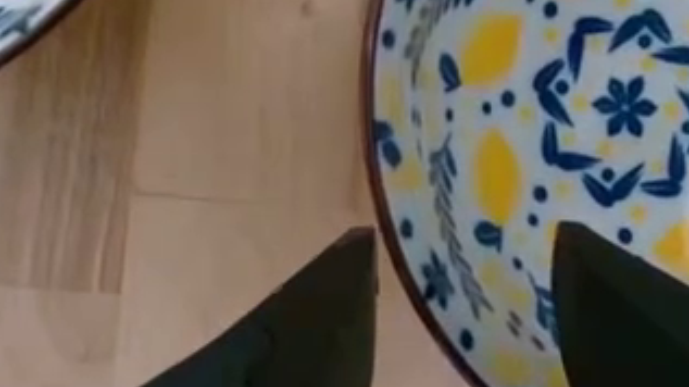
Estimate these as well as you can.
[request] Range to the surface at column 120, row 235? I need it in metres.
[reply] Approx. 0.156 m
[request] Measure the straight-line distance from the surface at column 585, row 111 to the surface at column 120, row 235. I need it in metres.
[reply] Approx. 0.106 m
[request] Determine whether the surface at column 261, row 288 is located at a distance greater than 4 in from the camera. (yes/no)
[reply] Yes
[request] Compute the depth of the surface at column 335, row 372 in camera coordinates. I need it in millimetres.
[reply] Approx. 72 mm
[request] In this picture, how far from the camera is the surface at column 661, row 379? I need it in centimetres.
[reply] Approx. 7.0 cm
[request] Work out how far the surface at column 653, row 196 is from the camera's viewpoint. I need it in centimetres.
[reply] Approx. 15.4 cm
